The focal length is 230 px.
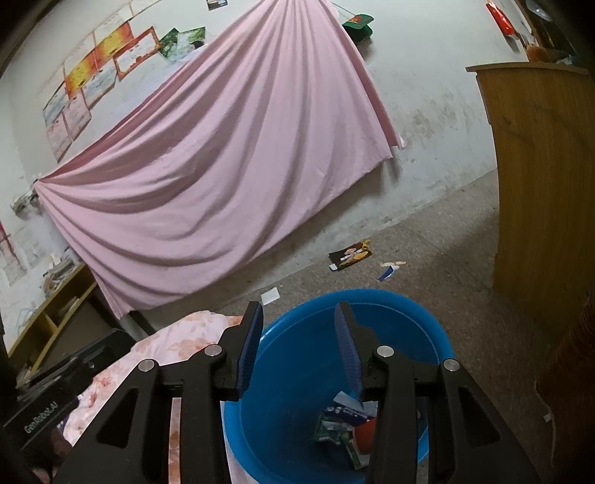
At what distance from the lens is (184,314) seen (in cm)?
125.1

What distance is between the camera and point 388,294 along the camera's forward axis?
26.6cm

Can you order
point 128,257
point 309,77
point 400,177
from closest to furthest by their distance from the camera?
point 309,77 → point 128,257 → point 400,177

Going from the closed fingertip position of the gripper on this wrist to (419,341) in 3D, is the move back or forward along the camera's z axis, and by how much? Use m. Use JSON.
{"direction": "forward", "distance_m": 0.084}

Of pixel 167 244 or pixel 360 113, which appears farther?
pixel 167 244

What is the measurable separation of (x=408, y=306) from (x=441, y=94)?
4.435ft

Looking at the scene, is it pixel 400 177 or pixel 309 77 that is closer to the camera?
pixel 309 77

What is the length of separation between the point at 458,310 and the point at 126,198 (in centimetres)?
146.2

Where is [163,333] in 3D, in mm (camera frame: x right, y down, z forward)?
(-228, 148, 329)

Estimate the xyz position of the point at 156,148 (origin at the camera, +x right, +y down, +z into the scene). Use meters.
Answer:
(-0.624, -0.449, 0.822)

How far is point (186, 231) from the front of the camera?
98.1 cm

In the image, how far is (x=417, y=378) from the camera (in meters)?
0.063

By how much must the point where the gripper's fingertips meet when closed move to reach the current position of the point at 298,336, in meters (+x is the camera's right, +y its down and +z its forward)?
(0.003, 0.092, 0.188)

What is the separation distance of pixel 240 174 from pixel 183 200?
0.961 feet

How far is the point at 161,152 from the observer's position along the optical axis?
84.0 centimetres

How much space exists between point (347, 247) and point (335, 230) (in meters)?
0.127

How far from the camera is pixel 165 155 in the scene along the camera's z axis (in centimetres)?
85.3

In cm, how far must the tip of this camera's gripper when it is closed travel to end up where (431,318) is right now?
16.7

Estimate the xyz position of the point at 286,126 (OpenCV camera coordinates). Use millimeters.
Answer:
(-37, -509, 866)

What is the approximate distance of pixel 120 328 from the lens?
4.029 ft

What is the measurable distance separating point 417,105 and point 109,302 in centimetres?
203.6

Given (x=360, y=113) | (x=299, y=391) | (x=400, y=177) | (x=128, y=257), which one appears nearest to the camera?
(x=299, y=391)

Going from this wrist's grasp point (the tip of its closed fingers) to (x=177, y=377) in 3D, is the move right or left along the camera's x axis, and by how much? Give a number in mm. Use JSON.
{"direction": "left", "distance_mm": 42}

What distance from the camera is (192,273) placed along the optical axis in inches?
40.79

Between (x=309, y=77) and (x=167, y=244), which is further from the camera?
(x=167, y=244)

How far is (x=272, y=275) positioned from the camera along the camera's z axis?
123.3 cm

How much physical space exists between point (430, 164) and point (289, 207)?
0.845 m
